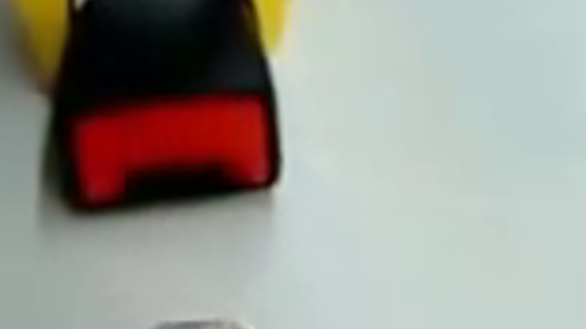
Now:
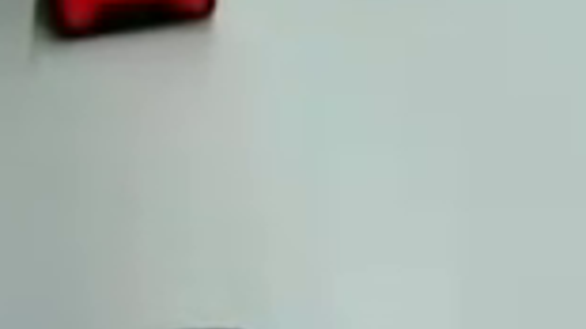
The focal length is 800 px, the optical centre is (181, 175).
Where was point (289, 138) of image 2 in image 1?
out of view
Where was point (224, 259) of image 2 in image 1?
out of view
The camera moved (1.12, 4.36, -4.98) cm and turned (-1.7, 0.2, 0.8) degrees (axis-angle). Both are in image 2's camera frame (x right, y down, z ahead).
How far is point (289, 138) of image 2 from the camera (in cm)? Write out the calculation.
In image 1: out of view, so can't triangulate
Depth by eye ≈ 20.1 cm
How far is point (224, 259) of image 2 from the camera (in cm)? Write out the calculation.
In image 1: out of view, so can't triangulate
Depth by eye ≈ 17.3 cm
